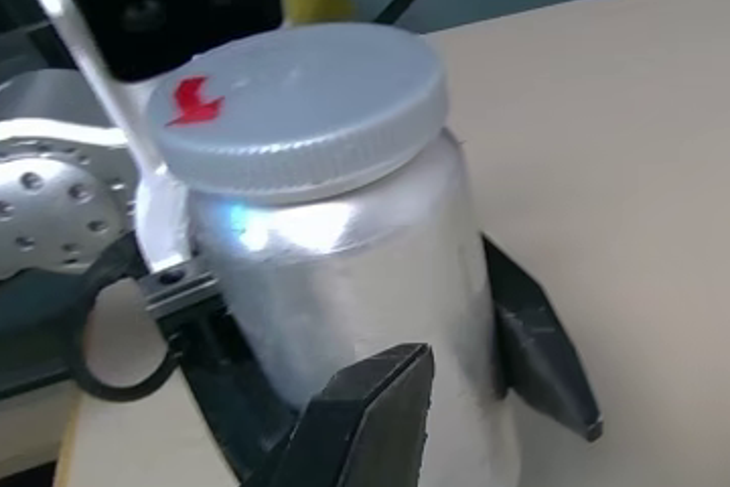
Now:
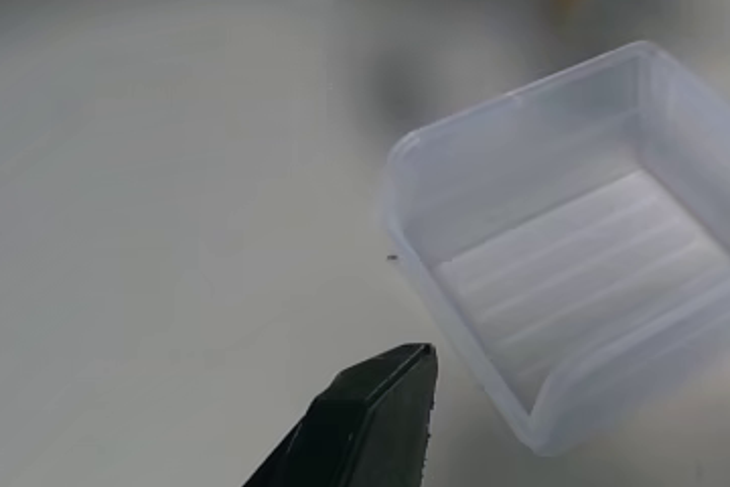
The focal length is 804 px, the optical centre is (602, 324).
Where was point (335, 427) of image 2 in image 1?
on the gripper
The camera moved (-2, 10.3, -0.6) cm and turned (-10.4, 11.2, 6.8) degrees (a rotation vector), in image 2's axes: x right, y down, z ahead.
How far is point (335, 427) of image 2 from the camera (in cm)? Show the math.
Same point in image 1: it moves with the camera, so can't triangulate
Depth by eye ≈ 9.5 cm
